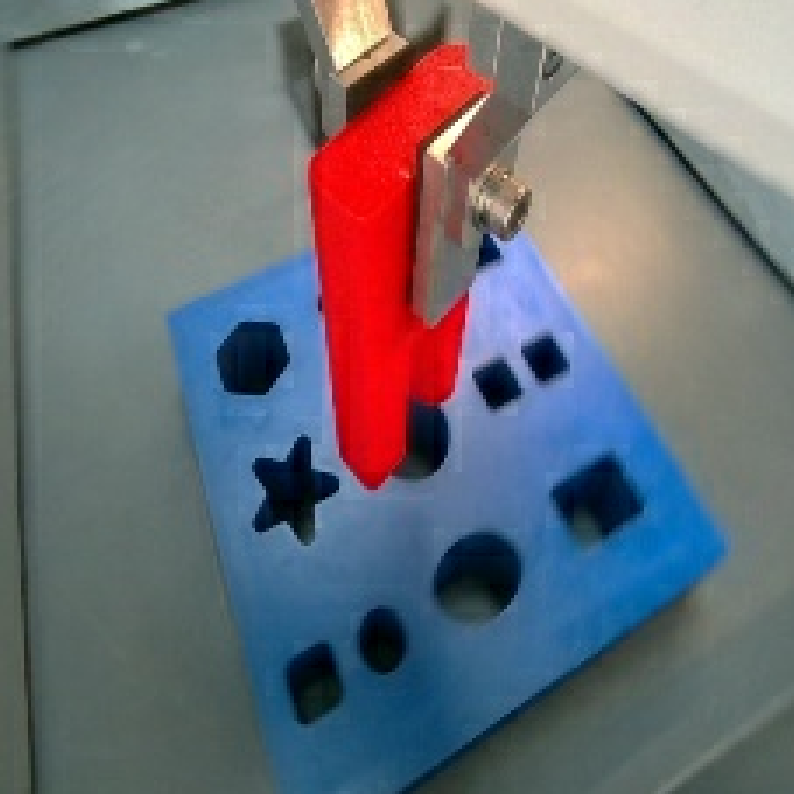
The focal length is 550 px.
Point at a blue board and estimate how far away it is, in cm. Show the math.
Location: (533, 519)
Edges: (220, 559), (665, 448)
Size in pixels = √((665 - 220)² + (559 - 448)²) = 459 px
Actual size ≈ 23.4 cm
Distance = focal length × actual size / size in pixels = 550 × 23.4 / 459 = 28.0 cm
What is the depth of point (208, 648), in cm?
29.4
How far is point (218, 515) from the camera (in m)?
0.274
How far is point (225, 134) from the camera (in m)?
0.484
